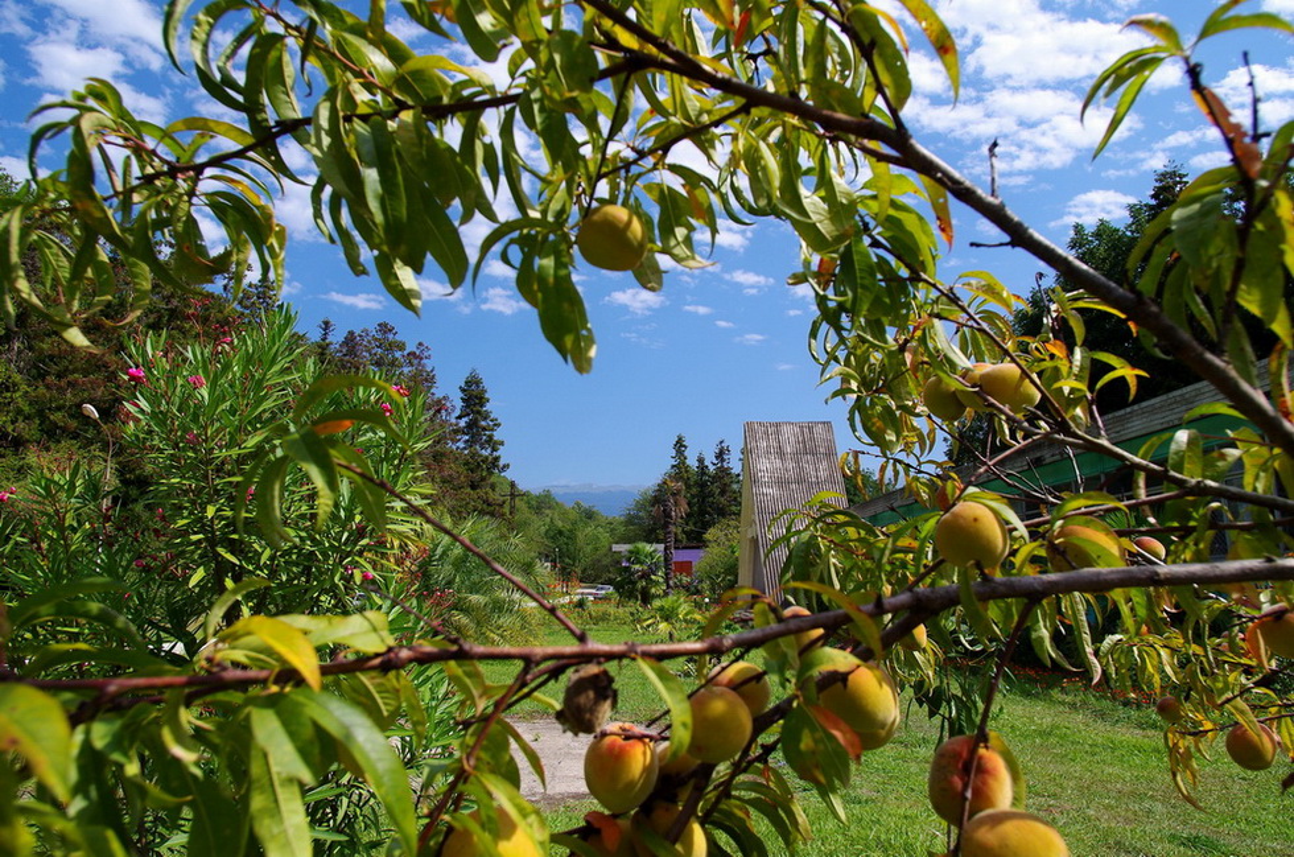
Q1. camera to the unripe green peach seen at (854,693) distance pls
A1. 593 millimeters

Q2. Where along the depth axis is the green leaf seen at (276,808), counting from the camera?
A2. 543 millimeters

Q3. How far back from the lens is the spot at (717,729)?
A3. 584 millimeters

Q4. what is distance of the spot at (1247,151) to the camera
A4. 581 millimeters

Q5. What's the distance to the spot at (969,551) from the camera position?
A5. 615 millimeters

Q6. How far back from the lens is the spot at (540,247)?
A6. 604 millimeters

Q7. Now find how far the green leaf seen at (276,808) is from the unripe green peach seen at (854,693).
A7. 360 millimeters

